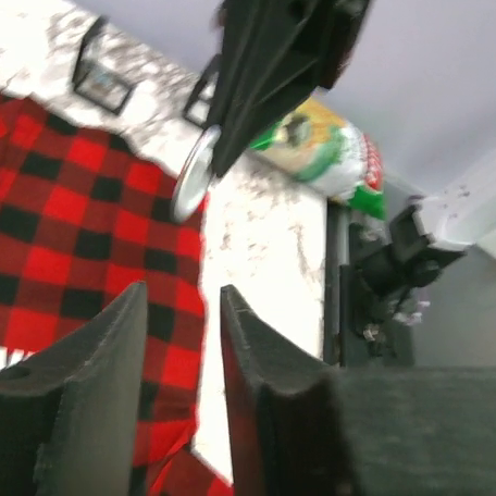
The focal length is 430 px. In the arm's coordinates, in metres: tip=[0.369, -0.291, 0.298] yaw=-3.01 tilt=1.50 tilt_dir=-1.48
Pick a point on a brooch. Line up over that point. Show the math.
Brooch: pixel (196, 175)
Where the gripper would land: (56, 434)
Error right in the picture ≈ 0.009 m
Error up in the picture ≈ 0.069 m
Picture right, in the arm's axes = (cos(yaw), sin(yaw)) = (cos(-3.01), sin(-3.01)) = (-0.991, -0.131)
Picture up, in the arm's axes = (-sin(yaw), cos(yaw)) = (0.131, -0.991)
Move = error right * picture right + error up * picture up = 0.009 * (-0.991, -0.131) + 0.069 * (0.131, -0.991) = (0.000, -0.070) m
Goal = tip + move = (0.369, -0.291) + (0.000, -0.070) = (0.369, -0.361) m
Distance to move = sqrt(0.000^2 + (-0.070)^2) = 0.070 m
Lined up before the move (within 0.02 m)? 0.070 >= 0.02, so no
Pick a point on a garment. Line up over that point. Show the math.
Garment: pixel (13, 224)
Where the gripper would land: (56, 434)
Error right in the picture ≈ -0.077 m
Error up in the picture ≈ 0.186 m
Picture right, in the arm's axes = (cos(yaw), sin(yaw)) = (cos(-3.01), sin(-3.01)) = (-0.991, -0.131)
Picture up, in the arm's axes = (-sin(yaw), cos(yaw)) = (0.131, -0.991)
Move = error right * picture right + error up * picture up = -0.077 * (-0.991, -0.131) + 0.186 * (0.131, -0.991) = (0.101, -0.174) m
Goal = tip + move = (0.369, -0.291) + (0.101, -0.174) = (0.470, -0.465) m
Distance to move = sqrt(0.101^2 + (-0.174)^2) = 0.201 m
Lined up before the move (within 0.02 m)? 0.201 >= 0.02, so no
